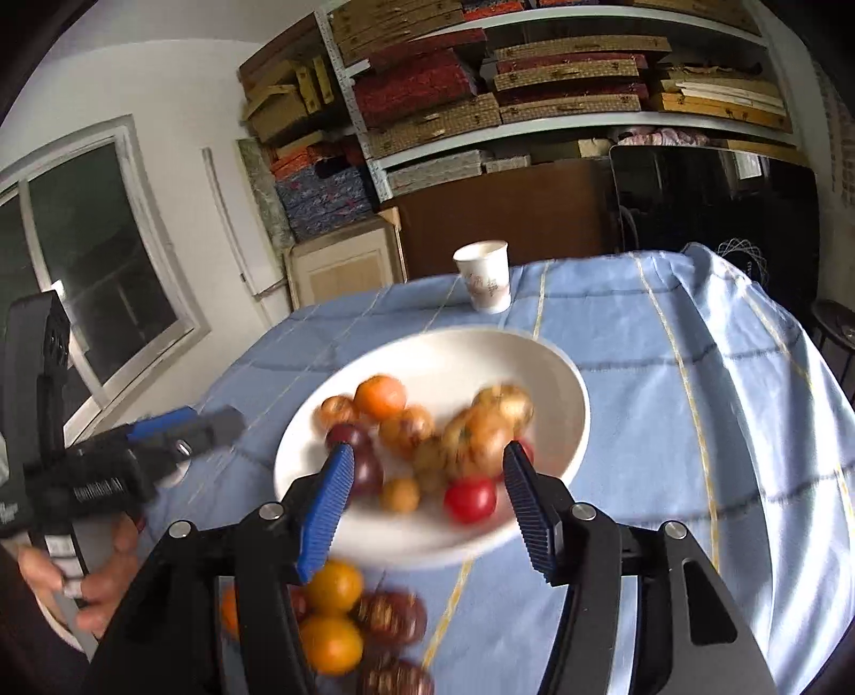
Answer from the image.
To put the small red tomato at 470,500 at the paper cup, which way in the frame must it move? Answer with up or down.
Up
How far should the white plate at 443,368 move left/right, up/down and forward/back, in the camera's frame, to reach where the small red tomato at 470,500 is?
Right: 0.4 inches, down: 3.0 inches, back: 6.4 inches
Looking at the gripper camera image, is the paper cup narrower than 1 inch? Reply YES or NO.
NO
